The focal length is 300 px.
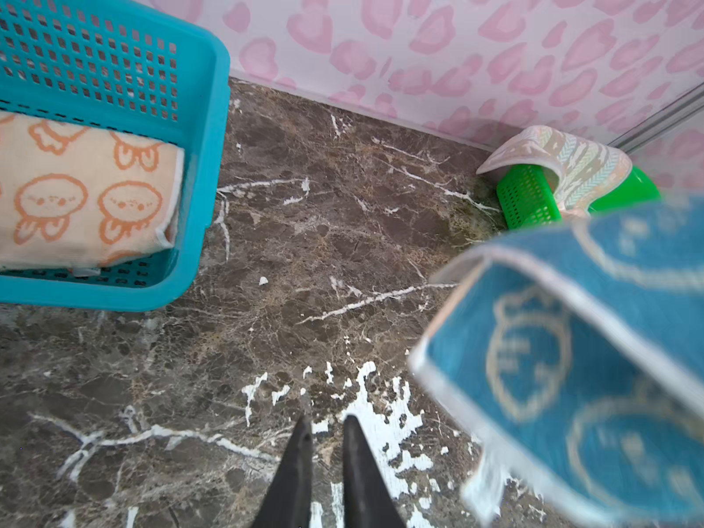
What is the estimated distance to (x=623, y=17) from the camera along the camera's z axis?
476 millimetres

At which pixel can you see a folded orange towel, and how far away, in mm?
(42, 192), 221 mm

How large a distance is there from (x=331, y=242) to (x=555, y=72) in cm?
49.2

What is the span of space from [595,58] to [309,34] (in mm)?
475

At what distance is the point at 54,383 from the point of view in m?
0.211

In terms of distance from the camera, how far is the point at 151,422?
0.759ft

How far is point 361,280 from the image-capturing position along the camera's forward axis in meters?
0.375

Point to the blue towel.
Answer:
(600, 365)

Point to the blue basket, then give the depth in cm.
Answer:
[207,137], 23.0 cm

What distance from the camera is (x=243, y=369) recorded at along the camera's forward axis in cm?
27.8

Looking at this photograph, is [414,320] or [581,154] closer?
[414,320]

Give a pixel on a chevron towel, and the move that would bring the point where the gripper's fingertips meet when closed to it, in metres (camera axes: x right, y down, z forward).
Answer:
(573, 159), offset (0.406, -0.227, 0.480)

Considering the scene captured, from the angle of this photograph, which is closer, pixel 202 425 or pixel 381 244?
pixel 202 425

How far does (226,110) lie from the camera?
0.816ft

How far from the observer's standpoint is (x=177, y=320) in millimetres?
266

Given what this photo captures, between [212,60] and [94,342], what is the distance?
26.3cm

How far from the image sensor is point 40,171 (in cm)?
22.5

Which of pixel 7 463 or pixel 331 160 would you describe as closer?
pixel 7 463

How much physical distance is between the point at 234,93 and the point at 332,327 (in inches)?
12.88

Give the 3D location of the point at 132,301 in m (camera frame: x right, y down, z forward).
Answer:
(-0.133, 0.021, 0.168)

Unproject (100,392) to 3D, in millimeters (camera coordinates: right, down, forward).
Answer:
(-204, 98, 222)
